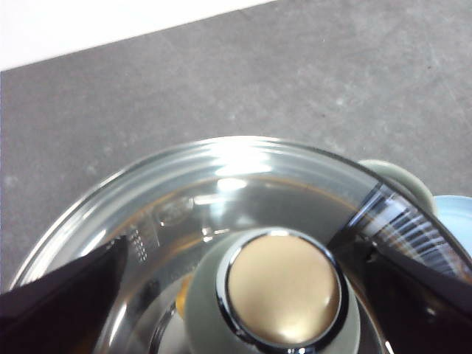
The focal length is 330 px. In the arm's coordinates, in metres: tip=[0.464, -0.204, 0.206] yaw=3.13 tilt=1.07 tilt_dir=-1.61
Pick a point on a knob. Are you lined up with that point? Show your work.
Knob: pixel (284, 289)
Spot straight below the gripper: (241, 245)
Offset right in the image ≈ 0.014 m
Offset up in the image ≈ -0.019 m
Image right, in the arm's axes = (cos(yaw), sin(yaw)) = (cos(3.13), sin(3.13)) = (-1.000, 0.012)
Image up, in the arm's axes = (-sin(yaw), cos(yaw)) = (-0.012, -1.000)
Move = offset right × image right + offset up × image up = 0.014 × (-1.000, 0.012) + (-0.019) × (-0.012, -1.000) = (-0.014, 0.019) m
Goal = tip + move = (0.464, -0.204) + (-0.014, 0.019) = (0.450, -0.185) m
Distance to move = √((-0.014)² + 0.019²) = 0.024 m
Lined up (within 0.02 m)? 0.024 ≥ 0.02, so no
